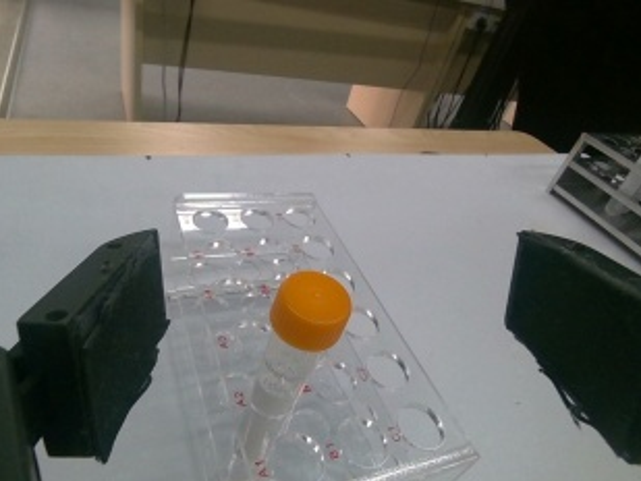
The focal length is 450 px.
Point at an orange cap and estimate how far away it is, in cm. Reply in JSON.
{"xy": [310, 314], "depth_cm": 11.8}
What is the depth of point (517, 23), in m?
1.327
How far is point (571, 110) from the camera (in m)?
1.267
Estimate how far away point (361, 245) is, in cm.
35.4
